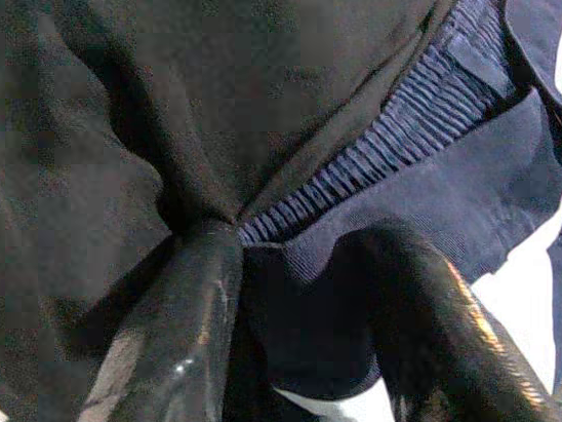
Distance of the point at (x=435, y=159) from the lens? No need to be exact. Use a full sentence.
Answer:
From the viewpoint of this photo, the point at (x=435, y=159) is 4 inches away.
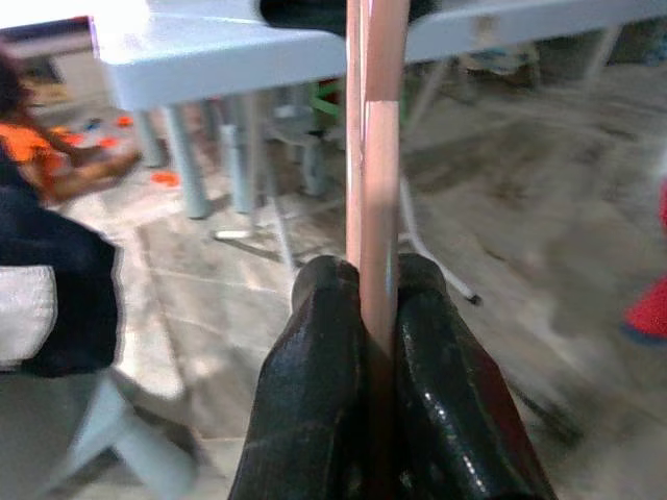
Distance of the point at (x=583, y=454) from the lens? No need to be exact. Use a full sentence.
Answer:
From the viewpoint of this photo, the point at (x=583, y=454) is 32 inches away.
